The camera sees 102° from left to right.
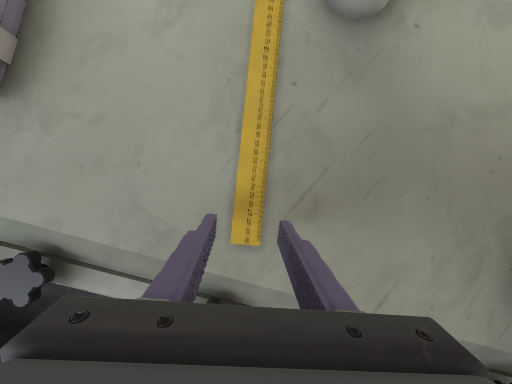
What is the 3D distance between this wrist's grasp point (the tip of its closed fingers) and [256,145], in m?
0.095

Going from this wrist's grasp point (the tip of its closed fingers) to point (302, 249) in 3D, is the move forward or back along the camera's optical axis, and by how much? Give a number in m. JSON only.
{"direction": "back", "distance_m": 0.061}

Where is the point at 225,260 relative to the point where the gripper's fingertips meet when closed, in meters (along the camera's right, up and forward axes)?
(-0.026, -0.041, 0.028)

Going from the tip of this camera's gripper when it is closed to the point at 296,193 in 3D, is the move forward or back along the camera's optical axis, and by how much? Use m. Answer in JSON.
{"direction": "forward", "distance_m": 0.037}

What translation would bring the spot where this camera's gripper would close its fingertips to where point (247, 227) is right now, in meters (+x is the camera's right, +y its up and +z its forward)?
(-0.001, -0.004, 0.028)

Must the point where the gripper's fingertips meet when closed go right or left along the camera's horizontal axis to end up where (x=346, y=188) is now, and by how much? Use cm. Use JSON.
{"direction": "right", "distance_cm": 11.6}

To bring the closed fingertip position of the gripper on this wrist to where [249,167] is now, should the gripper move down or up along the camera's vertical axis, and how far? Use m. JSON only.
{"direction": "up", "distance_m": 0.064}

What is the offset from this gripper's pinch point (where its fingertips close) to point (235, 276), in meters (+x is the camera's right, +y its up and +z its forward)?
(-0.015, -0.059, 0.029)

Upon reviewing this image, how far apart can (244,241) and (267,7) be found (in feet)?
0.893

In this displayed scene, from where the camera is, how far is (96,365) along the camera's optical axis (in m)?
0.048

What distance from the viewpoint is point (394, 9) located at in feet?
0.853

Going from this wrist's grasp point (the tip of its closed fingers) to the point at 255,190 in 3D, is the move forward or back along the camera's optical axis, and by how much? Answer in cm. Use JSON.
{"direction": "forward", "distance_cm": 3.0}

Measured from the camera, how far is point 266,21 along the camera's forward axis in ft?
0.796

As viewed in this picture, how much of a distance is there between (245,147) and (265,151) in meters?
0.023

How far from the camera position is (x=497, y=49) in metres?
0.270

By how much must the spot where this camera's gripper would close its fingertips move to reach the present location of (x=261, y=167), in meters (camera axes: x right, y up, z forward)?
(0.015, 0.064, 0.032)

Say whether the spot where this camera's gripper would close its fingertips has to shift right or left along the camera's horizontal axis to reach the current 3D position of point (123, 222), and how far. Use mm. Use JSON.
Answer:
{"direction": "left", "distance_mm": 135}

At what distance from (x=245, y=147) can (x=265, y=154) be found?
24 mm

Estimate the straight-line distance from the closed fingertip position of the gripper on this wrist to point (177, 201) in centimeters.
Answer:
8.7

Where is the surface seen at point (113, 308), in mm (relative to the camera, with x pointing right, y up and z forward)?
(-44, -36, 64)
